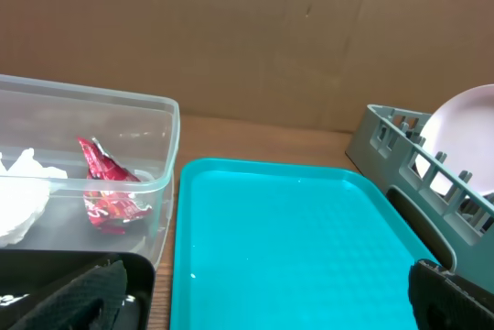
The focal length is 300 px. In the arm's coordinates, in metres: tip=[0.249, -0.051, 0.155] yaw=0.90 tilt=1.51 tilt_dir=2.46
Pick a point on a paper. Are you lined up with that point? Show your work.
Paper: at (10, 197)
Going straight down, the gripper lands: below the image
Error right in the image ≈ -0.167 m
Error up in the image ≈ 0.103 m
Image right, in the arm's axes = (cos(yaw), sin(yaw)) = (cos(0.90), sin(0.90)) = (0.622, 0.783)
Image up, in the arm's axes = (-sin(yaw), cos(yaw)) = (-0.783, 0.622)
Move = error right × image right + error up × image up = -0.167 × (0.622, 0.783) + 0.103 × (-0.783, 0.622) = (-0.185, -0.067) m
Goal = tip + move = (0.249, -0.051) + (-0.185, -0.067) = (0.064, -0.118) m
Distance to move = √((-0.185)² + (-0.067)²) = 0.197 m
Lined up (within 0.02 m)? 0.197 ≥ 0.02, so no
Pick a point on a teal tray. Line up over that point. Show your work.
Teal tray: at (299, 248)
Going straight down, the gripper lands: below the image
Error right in the image ≈ 0.075 m
Error up in the image ≈ 0.184 m
Image right, in the arm's axes = (cos(yaw), sin(yaw)) = (cos(0.90), sin(0.90)) = (0.622, 0.783)
Image up, in the arm's axes = (-sin(yaw), cos(yaw)) = (-0.783, 0.622)
Move = error right × image right + error up × image up = 0.075 × (0.622, 0.783) + 0.184 × (-0.783, 0.622) = (-0.097, 0.173) m
Goal = tip + move = (0.249, -0.051) + (-0.097, 0.173) = (0.152, 0.122) m
Distance to move = √((-0.097)² + 0.173²) = 0.198 m
Already lined up (within 0.02 m)? 0.198 ≥ 0.02, so no
